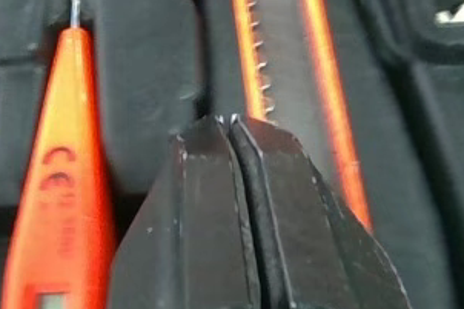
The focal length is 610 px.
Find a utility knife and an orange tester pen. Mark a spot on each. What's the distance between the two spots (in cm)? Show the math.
Utility knife: pixel (278, 28), depth ≈ 11.3 cm
Orange tester pen: pixel (59, 242), depth ≈ 9.6 cm
Gap across the image ≈ 5.2 cm
Depth gap = 11.3 - 9.6 = 1.7 cm
Straight-line distance = √(gap across the image² + depth gap²) = √(5.2² + 1.7²) = 5.5 cm
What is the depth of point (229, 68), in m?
0.11
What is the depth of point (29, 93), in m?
0.11
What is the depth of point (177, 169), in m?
0.08
